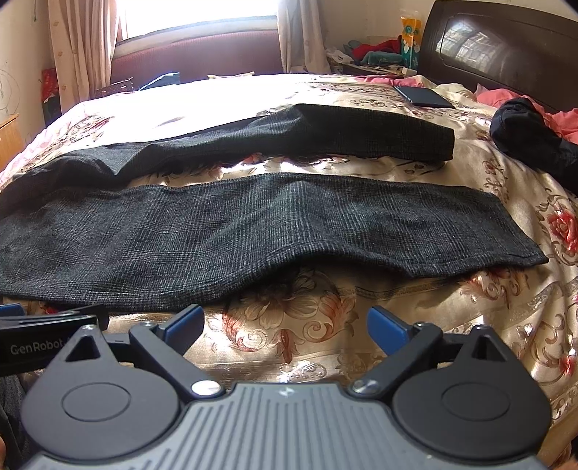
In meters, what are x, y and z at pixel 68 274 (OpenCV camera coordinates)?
(-0.218, 0.037, 0.201)

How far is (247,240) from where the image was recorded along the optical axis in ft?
0.745

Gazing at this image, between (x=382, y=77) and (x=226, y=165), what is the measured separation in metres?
1.230

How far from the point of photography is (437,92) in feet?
2.763

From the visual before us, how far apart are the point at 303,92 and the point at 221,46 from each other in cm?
152.2

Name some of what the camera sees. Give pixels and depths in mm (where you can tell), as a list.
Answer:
- dark phone (423,96): 777 mm
- bright window (198,12)
- dark wooden headboard (509,49)
- flowered bedspread (289,166)

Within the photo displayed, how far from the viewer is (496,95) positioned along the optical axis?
1.955 ft

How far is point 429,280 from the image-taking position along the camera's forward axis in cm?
21.0

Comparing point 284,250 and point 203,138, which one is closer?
point 284,250

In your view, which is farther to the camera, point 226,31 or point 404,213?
point 226,31

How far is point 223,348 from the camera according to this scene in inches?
6.40

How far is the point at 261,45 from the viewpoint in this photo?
1.695 m

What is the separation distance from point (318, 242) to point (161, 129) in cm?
48.6

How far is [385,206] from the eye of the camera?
28.4 cm

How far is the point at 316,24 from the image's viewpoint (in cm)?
157.9

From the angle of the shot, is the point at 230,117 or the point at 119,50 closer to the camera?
the point at 230,117

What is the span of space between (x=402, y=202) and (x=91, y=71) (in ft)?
7.836

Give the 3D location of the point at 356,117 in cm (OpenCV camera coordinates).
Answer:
(9.9, -17.3, 36.6)
